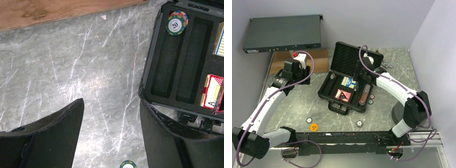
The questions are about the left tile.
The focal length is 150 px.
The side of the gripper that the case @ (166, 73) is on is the right.
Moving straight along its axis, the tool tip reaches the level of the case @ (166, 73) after 0.143 m.
